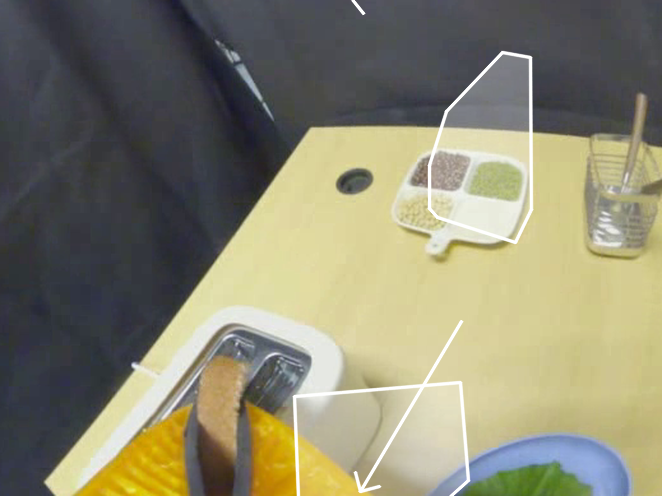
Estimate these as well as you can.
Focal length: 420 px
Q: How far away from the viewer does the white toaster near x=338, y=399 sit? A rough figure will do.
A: The white toaster near x=338, y=399 sits 9 in from the camera.
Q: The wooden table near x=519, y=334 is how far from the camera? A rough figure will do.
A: Looking through the camera, the wooden table near x=519, y=334 is about 15 in away.
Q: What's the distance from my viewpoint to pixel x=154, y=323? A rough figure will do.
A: The range from the camera to pixel x=154, y=323 is 30 in.
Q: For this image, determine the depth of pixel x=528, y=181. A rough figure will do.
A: From the lens, pixel x=528, y=181 is about 20 in away.
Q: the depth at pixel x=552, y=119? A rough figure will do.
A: The distance between the lens and pixel x=552, y=119 is 23 in.
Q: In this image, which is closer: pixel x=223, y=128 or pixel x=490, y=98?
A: Of pixel x=223, y=128 and pixel x=490, y=98, the shallower in depth is pixel x=490, y=98.
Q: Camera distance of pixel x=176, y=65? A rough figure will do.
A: From the viewpoint of this photo, pixel x=176, y=65 is 25 in away.
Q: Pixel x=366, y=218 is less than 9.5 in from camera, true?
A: No.
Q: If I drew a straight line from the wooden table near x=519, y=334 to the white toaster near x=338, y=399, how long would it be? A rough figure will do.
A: The direct distance between the wooden table near x=519, y=334 and the white toaster near x=338, y=399 works out to 9 in.
